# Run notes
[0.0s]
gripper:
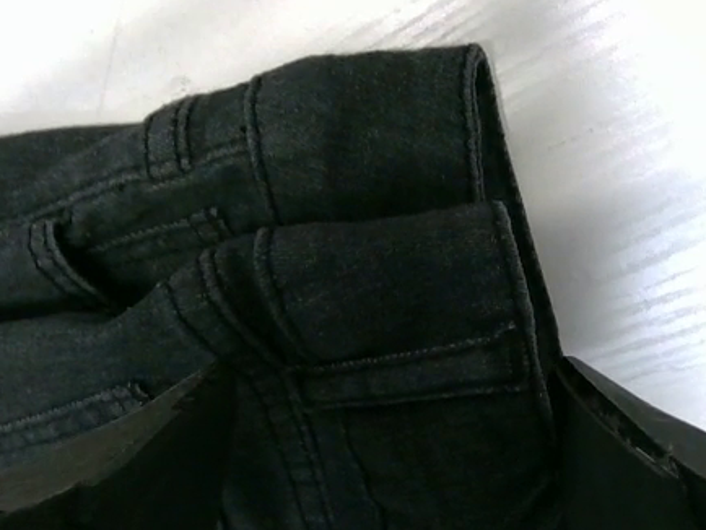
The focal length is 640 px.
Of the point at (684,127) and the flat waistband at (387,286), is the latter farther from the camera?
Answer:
No
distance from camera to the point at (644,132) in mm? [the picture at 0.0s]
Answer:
About 147 mm
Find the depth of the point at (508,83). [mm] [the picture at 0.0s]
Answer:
About 151 mm
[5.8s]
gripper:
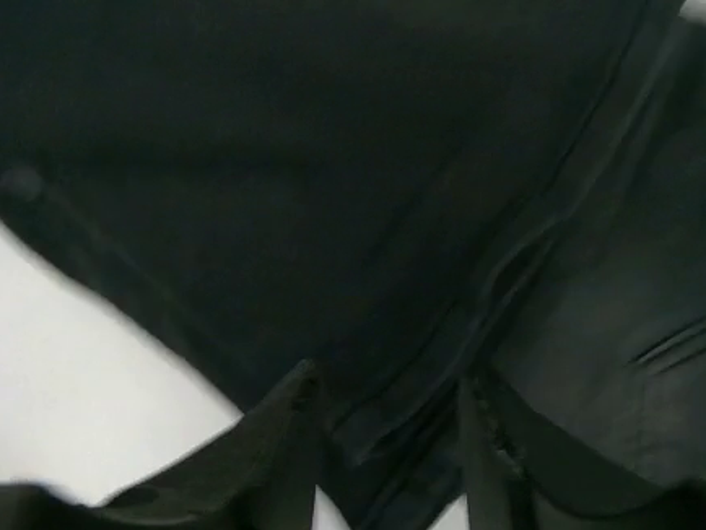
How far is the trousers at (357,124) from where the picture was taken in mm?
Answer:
About 254 mm
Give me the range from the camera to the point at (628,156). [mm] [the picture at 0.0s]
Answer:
About 150 mm
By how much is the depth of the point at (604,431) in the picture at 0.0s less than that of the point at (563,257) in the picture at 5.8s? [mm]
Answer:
136 mm
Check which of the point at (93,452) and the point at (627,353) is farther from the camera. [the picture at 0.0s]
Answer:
The point at (627,353)
